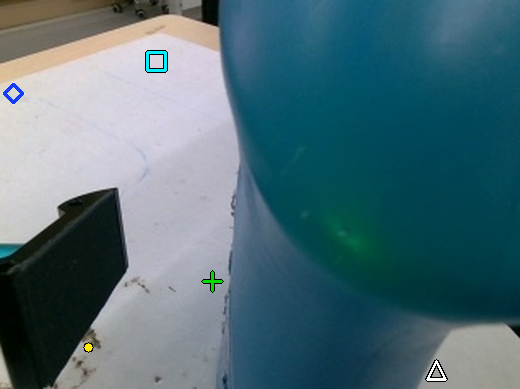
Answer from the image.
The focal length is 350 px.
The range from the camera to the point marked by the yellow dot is 15.7 cm.
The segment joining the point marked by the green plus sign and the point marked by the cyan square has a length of 29.4 cm.
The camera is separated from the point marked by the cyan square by 38.9 cm.
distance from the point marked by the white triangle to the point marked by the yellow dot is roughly 16.0 cm
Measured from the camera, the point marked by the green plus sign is 18.9 cm away.
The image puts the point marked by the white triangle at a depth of 16.4 cm.
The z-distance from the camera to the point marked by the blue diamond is 31.4 cm.
